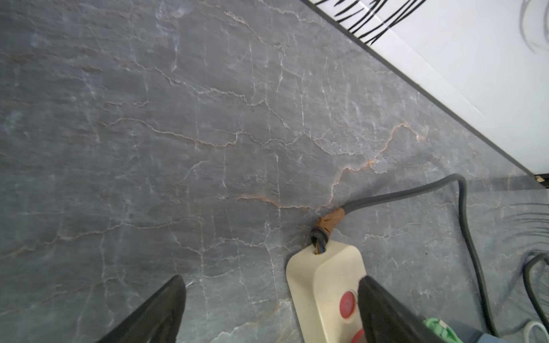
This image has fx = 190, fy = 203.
The power strip located at (x=326, y=285) lies roughly 42 mm from the fingertips.
